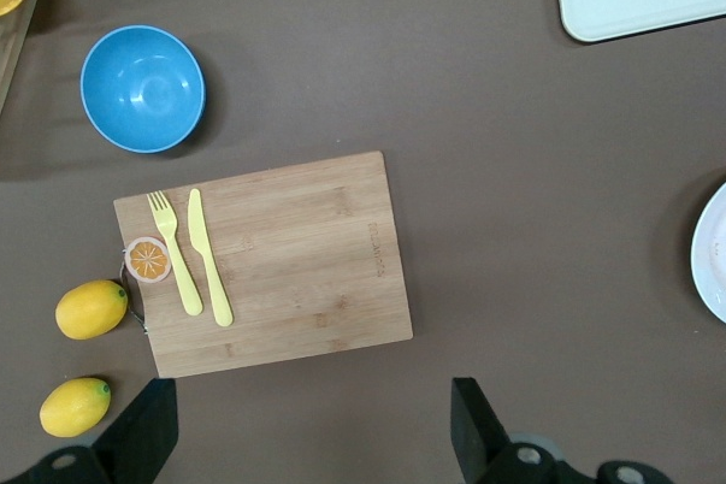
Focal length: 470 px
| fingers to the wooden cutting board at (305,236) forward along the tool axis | 407 millimeters. |
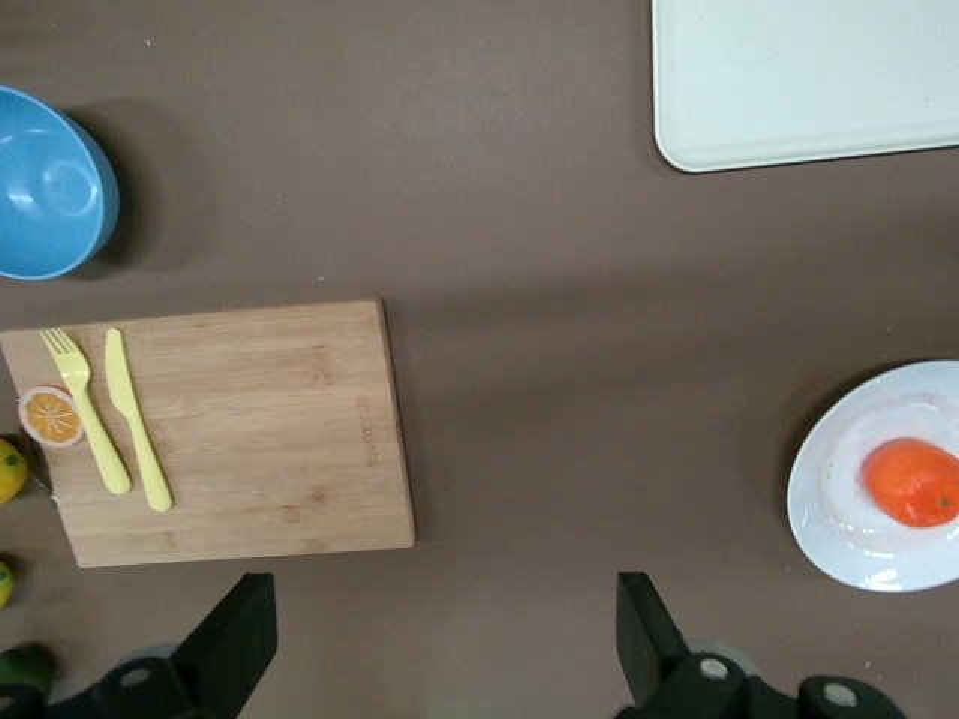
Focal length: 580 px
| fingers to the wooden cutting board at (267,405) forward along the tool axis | 348 millimeters. |
